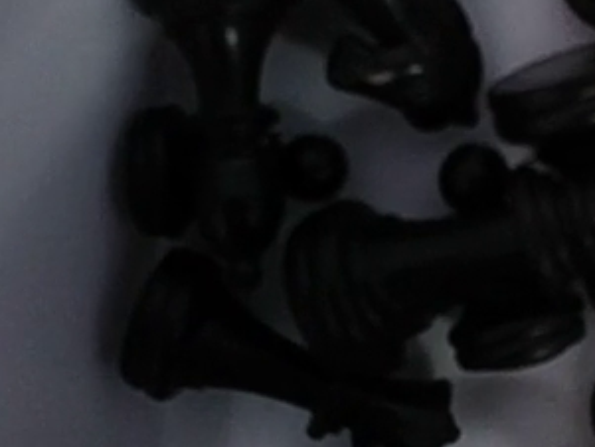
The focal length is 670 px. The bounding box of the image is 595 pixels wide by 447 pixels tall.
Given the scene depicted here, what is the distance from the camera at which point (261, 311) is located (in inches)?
3.12

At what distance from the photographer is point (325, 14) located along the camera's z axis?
0.07m

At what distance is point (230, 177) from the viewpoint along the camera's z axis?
0.222ft

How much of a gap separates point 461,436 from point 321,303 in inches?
1.27

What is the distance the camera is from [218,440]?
0.307ft

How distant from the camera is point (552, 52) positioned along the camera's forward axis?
0.07 metres

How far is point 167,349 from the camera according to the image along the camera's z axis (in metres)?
0.07

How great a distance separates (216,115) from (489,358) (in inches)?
1.51

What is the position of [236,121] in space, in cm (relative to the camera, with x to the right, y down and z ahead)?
(-0.6, -1.0, 6.8)

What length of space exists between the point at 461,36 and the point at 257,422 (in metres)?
0.06

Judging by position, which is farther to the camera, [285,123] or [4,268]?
[285,123]

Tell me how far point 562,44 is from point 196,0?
0.04 m

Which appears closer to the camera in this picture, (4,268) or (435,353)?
(4,268)

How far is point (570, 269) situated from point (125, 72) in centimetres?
5.1

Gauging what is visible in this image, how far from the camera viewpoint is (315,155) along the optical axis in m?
0.07

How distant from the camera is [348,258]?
0.219 ft

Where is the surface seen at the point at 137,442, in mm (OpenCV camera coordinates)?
(-23, 30, 89)

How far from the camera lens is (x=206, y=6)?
64mm

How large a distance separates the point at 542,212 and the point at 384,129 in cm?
2.3

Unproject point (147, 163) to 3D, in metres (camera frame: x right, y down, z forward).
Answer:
(-0.016, -0.007, 0.071)
